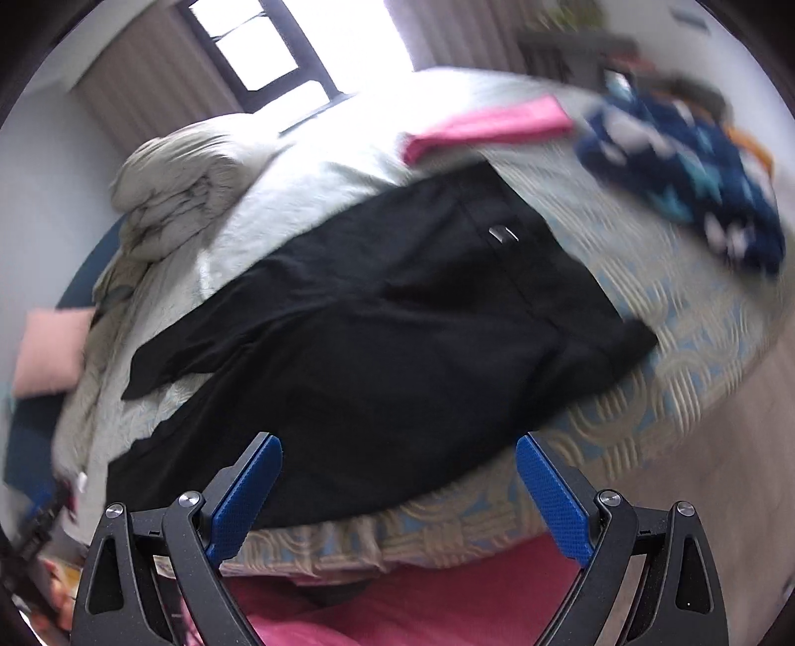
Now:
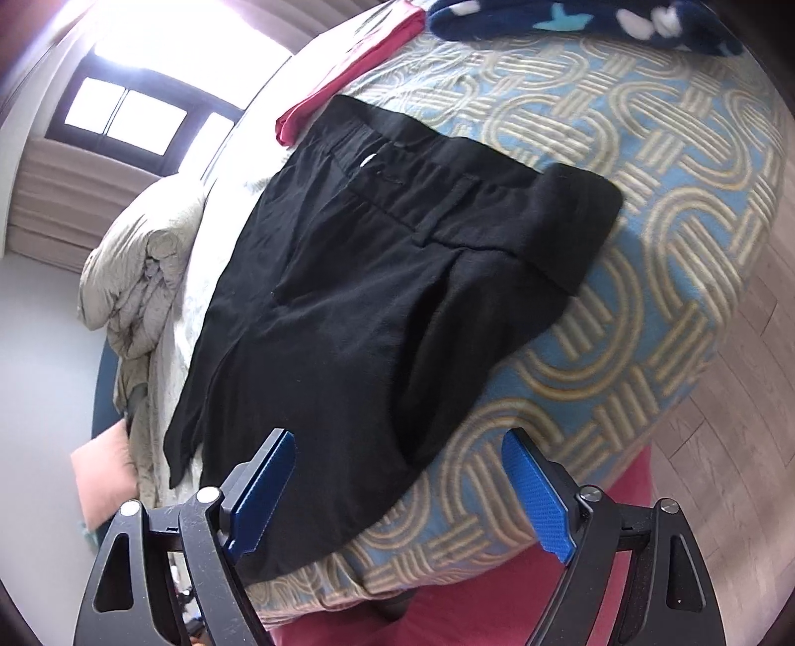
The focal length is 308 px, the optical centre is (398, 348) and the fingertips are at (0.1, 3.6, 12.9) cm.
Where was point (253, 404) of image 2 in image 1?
[323, 366]
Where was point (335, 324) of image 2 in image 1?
[451, 339]
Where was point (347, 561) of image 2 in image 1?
[376, 524]
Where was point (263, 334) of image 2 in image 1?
[359, 314]
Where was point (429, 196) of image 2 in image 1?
[549, 288]
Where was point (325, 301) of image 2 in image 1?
[442, 319]
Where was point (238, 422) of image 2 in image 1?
[287, 375]
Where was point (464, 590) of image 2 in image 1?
[452, 578]
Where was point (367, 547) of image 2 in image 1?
[402, 514]
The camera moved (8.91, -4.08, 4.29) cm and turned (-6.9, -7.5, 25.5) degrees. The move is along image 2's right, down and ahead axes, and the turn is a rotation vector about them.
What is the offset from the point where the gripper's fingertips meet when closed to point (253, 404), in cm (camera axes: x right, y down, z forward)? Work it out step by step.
Same point in image 1: (323, 366)
Lens distortion: too large to triangulate
Depth by eye ≈ 22.4 cm
Right of the camera ≈ -11.6 cm
Down from the camera ≈ 4.5 cm
From the fingertips = (right, down, depth) - fingertips = (-11.6, 4.5, 22.4) - (0.1, 3.6, 12.9) = (-11.7, 0.9, 9.5) cm
Between the fingers? no
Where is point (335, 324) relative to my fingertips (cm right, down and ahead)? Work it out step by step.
Same point in image 1: (451, 339)
Lens distortion: small
Without the rotation = (451, 339) rotated by (6.9, 7.5, -25.5) degrees = (476, 270)
Parallax in x = 476 - 335 = 141 px
Pixels from centre = 476 - 398 = 78 px
Depth = (focal length × move right - pixels from centre × move ahead) / parallax = (308 × 8.91 - 78 × 4.29) / 141 = (2744.28 - 334.62) / 141 = 2409.66 / 141 = 17.1 cm
Right of the camera = (x - centre x) × depth / focal length = (335 - 398) × 17.1 / 308 = -3.5 cm
Down from the camera = (y - centre y) × depth / focal length = (324 - 348) × 17.1 / 308 = -1.3 cm
From the fingertips = (right, down, depth) - fingertips = (-3.5, -1.3, 17.1) - (0.1, 3.6, 12.9) = (-3.6, -4.9, 4.2) cm
Between the fingers? no
